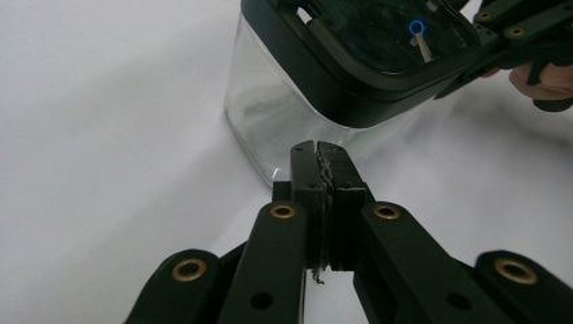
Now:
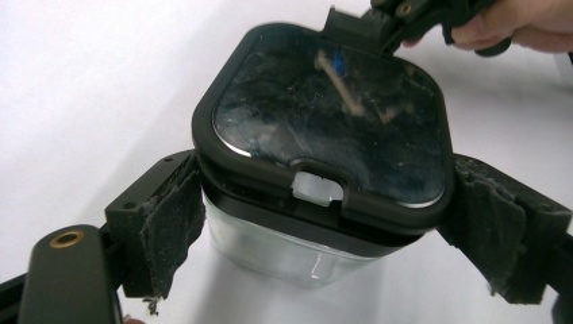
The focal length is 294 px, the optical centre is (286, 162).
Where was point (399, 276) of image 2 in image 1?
hidden
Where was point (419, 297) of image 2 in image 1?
hidden
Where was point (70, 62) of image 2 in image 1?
out of view
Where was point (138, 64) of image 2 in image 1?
out of view
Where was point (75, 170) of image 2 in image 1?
[134, 29]
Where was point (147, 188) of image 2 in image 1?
on the gripper
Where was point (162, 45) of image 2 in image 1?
out of view
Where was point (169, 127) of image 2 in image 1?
[223, 26]
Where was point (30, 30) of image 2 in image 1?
out of view
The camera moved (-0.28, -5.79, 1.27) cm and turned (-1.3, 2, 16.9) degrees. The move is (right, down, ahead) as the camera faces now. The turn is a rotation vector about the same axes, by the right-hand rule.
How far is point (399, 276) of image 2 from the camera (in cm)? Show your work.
In image 1: hidden, so can't triangulate
Depth ≈ 15.7 cm
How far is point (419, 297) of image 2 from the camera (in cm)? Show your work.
In image 1: hidden, so can't triangulate
Depth ≈ 15.3 cm
